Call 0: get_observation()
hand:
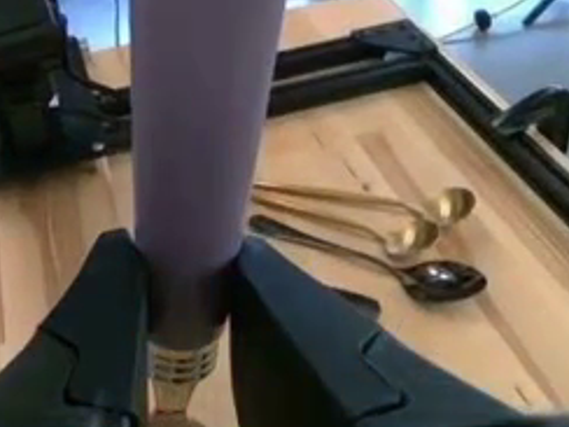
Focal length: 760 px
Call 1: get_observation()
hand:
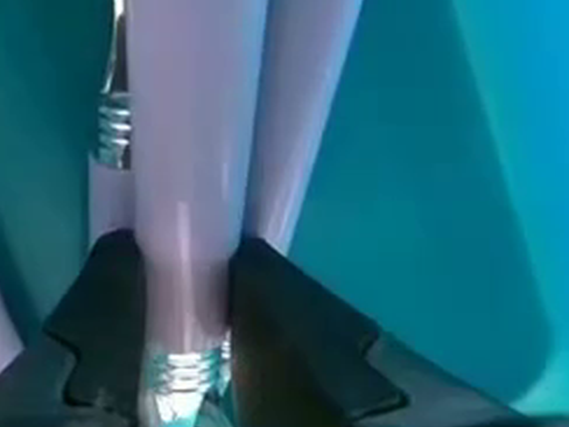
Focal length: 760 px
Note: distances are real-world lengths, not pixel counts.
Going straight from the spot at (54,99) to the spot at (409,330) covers 7.9 cm.
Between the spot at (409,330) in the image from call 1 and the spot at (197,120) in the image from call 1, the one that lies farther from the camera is the spot at (409,330) in the image from call 1.
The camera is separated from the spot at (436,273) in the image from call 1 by 14.1 cm.
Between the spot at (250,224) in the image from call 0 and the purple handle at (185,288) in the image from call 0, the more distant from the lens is the spot at (250,224) in the image from call 0.
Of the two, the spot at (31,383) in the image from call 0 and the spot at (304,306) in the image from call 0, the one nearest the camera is the spot at (31,383) in the image from call 0.
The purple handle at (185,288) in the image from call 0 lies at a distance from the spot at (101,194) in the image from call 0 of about 53.5 cm.
